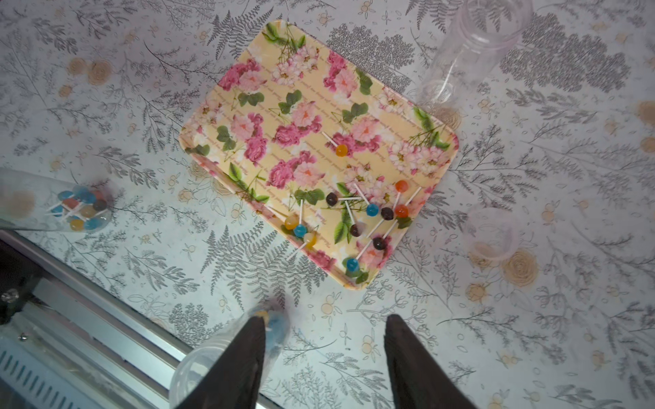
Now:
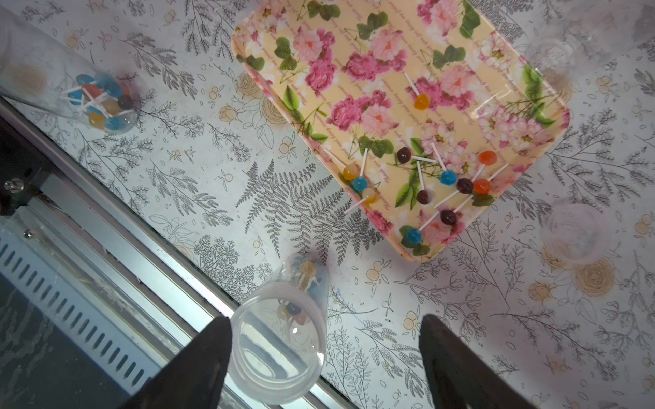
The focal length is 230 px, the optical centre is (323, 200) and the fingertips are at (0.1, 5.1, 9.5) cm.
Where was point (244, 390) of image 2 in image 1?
out of view
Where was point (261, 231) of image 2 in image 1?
[224, 290]
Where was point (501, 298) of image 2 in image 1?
[444, 305]
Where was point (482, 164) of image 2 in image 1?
[398, 192]
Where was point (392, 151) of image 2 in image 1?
[324, 197]
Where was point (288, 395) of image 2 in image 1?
out of view
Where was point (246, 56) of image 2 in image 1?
[194, 146]
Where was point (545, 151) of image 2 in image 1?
[447, 170]
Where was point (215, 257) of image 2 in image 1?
[187, 323]
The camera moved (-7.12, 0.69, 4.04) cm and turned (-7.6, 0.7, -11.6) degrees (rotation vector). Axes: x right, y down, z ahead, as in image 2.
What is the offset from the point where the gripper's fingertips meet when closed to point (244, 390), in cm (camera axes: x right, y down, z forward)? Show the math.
Match in image 1: out of view, so can't triangulate
Depth by eye ~ 12.1 cm
Right of the camera ~ -4.2 cm
Down from the camera ~ 9.4 cm
Offset = (right, down, depth) - fingertips = (-4.2, 9.4, 12.1) - (0.1, 5.1, 9.5) = (-4.3, 4.3, 2.6) cm
Between the fingers? no
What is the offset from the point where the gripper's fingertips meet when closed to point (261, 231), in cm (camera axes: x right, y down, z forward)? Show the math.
Match in image 1: (224, 290)
Lens distortion: small
Without the rotation = (224, 290) rotated by (7.6, -0.7, 11.6) degrees = (212, 236)
Parallax in x = 212 - 261 = -49 px
Pixels from centre = 212 - 323 = -111 px
Depth = (focal length * move right - pixels from centre * move ahead) / parallax = (230 * (-7.12) - (-111) * 4.04) / (-49) = (-1637.6 - (-448.44)) / (-49) = -1189.16 / (-49) = 24.3 cm
Right of the camera ~ -6.6 cm
Down from the camera ~ 3.0 cm
Offset = (right, down, depth) - fingertips = (-6.6, 3.0, 24.3) - (0.1, 5.1, 9.5) = (-6.7, -2.1, 14.8) cm
Between the fingers? no
